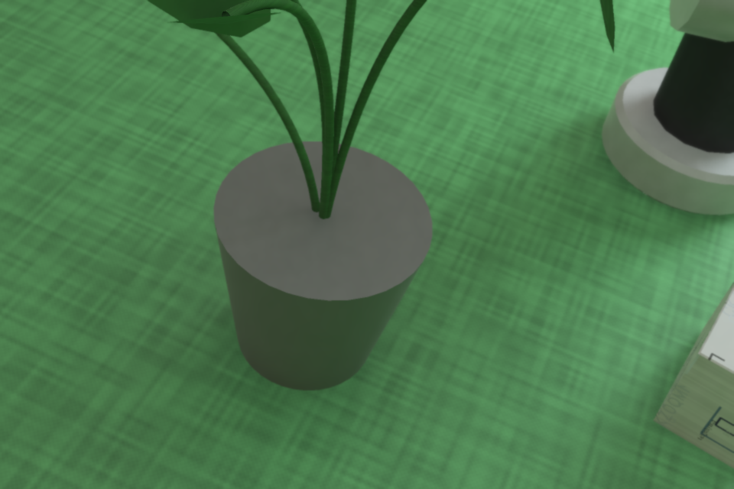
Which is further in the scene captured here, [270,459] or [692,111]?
[692,111]

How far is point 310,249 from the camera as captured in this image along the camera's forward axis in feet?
1.43

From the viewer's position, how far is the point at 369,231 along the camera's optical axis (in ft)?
1.47

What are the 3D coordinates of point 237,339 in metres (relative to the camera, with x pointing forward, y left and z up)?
(0.510, 0.068, -0.050)

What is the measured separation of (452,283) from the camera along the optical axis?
0.56 metres

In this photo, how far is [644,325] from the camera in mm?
559

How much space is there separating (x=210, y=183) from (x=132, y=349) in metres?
0.13

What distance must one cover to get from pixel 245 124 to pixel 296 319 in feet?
0.74

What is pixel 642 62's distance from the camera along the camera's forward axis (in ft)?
2.42

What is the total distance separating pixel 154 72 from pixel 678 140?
13.54 inches

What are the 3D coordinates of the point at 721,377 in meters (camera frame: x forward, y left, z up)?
(0.470, -0.171, -0.064)

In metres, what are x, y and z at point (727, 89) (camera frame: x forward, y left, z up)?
(0.586, -0.216, 0.093)

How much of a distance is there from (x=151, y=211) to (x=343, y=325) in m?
0.18

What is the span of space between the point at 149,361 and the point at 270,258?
10.7 centimetres

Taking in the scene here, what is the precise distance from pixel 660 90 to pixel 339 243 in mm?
297

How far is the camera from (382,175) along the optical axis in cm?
47.6

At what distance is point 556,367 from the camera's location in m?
0.53

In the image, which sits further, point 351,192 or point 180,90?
point 180,90

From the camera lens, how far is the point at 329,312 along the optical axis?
1.403 feet

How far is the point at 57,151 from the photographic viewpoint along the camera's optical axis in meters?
0.58

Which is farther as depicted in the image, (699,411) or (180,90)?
(180,90)
